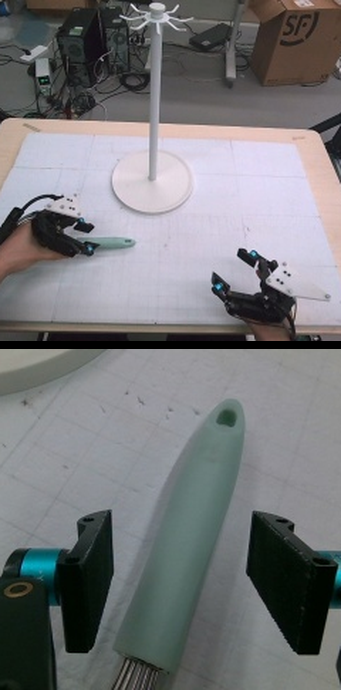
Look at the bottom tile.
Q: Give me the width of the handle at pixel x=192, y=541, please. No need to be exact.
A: Approximately 2cm.
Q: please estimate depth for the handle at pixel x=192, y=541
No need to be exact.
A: The handle at pixel x=192, y=541 sits about 12cm away.
